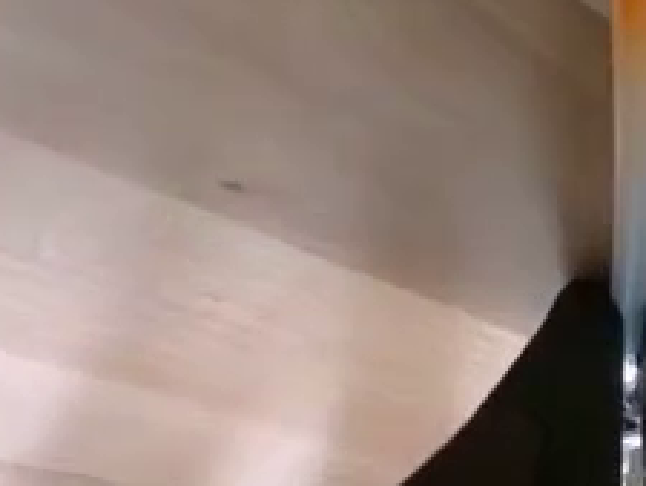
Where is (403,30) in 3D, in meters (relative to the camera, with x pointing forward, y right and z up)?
(0.068, 0.006, 0.016)

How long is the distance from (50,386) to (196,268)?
0.036 meters

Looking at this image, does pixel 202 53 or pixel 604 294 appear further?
pixel 604 294

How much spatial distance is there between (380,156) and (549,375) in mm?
23

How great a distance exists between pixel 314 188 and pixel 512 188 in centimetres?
1.8

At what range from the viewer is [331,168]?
82 millimetres

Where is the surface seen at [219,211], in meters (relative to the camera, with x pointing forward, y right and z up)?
(0.089, -0.009, 0.003)

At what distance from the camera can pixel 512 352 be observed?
0.355 feet

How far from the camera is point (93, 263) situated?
0.098 m

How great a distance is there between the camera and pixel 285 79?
0.073 metres

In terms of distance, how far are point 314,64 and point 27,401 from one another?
0.073m

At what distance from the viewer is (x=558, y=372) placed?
0.077 m

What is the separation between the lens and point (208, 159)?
3.26 inches

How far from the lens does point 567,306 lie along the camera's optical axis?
92mm

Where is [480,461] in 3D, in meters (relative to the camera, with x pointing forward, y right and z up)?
(0.064, 0.011, -0.015)

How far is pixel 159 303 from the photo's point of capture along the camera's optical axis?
104mm

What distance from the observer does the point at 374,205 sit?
0.086 m

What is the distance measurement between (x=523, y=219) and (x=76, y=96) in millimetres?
39
